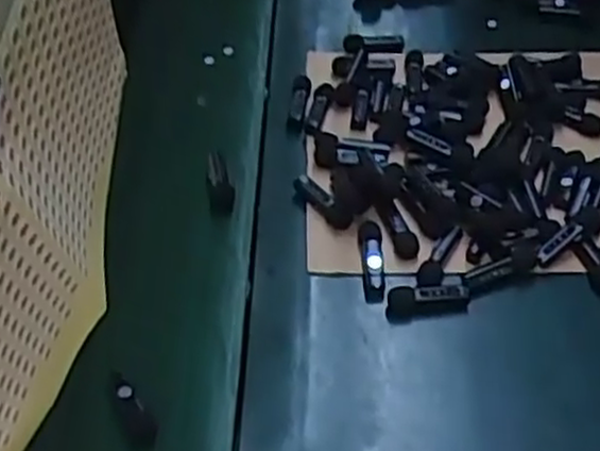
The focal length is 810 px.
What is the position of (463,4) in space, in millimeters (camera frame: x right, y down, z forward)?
(188, -253, 920)

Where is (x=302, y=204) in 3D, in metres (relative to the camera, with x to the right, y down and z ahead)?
(0.002, -0.018, 0.713)

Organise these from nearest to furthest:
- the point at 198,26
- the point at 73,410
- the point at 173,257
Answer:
1. the point at 73,410
2. the point at 173,257
3. the point at 198,26

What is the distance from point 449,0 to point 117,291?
1.743ft

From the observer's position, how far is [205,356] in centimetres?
63.2

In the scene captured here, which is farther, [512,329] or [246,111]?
[246,111]

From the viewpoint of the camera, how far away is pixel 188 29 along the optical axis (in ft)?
2.86

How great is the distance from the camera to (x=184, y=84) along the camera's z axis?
2.780 feet

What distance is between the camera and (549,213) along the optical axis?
70.0 centimetres

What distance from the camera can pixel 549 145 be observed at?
0.73 m

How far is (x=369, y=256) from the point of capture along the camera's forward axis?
25.77 inches

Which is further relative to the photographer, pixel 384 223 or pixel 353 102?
pixel 353 102

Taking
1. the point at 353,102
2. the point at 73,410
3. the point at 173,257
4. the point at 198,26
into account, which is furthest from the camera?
the point at 198,26

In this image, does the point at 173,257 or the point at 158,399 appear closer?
the point at 158,399

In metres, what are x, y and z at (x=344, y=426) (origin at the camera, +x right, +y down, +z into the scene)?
(0.032, 0.143, 0.574)

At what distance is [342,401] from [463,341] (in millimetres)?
107

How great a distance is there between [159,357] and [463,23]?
0.51m

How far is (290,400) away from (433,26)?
1.575ft

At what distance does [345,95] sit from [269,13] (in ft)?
0.65

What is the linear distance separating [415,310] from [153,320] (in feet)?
0.68

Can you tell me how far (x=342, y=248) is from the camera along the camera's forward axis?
68.6 cm

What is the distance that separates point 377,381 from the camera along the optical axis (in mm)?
601

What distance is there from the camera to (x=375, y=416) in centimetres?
58.4
